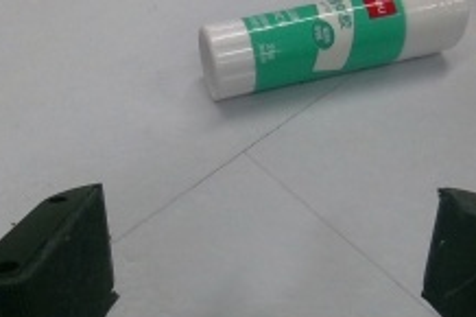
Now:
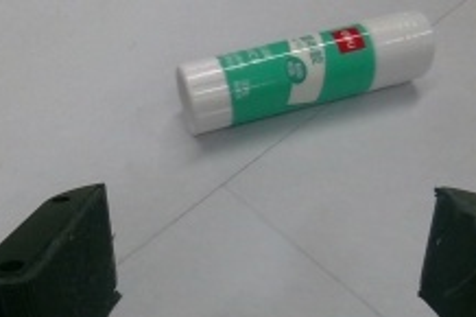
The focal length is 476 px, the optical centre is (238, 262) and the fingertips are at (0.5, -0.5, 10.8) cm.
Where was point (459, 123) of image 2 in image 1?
out of view
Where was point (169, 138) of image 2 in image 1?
[189, 103]
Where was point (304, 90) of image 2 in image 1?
[331, 57]
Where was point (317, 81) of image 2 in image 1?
[345, 48]
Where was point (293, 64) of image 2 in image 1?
[321, 28]
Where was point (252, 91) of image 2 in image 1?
[277, 56]
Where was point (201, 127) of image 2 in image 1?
[223, 93]
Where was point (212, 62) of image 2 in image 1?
[238, 23]
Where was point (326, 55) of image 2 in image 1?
[355, 20]
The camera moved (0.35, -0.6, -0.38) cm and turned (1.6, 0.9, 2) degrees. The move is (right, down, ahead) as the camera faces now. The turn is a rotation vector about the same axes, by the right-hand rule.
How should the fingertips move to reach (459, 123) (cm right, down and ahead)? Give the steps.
Same point in image 1: out of view, so can't triangulate
Depth by eye: about 18.3 cm
Right of the camera = (x - centre x) * depth / focal length = (459 - 238) * 18.3 / 476 = 8.5 cm
Down from the camera = (y - centre y) * depth / focal length = (123 - 262) * 18.3 / 476 = -5.3 cm
Offset = (right, down, depth) - fingertips = (8.5, -5.3, 18.3) - (0.5, -0.5, 10.8) = (8.0, -4.8, 7.5) cm
Is that point where the fingertips would close? no
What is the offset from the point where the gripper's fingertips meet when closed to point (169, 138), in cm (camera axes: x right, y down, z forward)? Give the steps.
Same point in image 1: (189, 103)
Lens distortion: small
Corrected for the turn = (189, 103) rotated by (-1.6, -0.9, -2) degrees = (177, 119)
Shift in y = 119 - 138 = -19 px
Pixels from centre = 119 - 262 = -143 px
Depth = (focal length * move down - pixels from centre * move ahead) / shift = (476 * (-0.6) - (-143) * (-0.38)) / (-19) = (-285.6 - 54.34) / (-19) = -339.94 / (-19) = 17.9 cm
Right of the camera = (x - centre x) * depth / focal length = (169 - 238) * 17.9 / 476 = -2.6 cm
Down from the camera = (y - centre y) * depth / focal length = (138 - 262) * 17.9 / 476 = -4.7 cm
Offset = (right, down, depth) - fingertips = (-2.6, -4.7, 17.9) - (0.5, -0.5, 10.8) = (-3.1, -4.2, 7.1) cm
Is that point where the fingertips would close? no
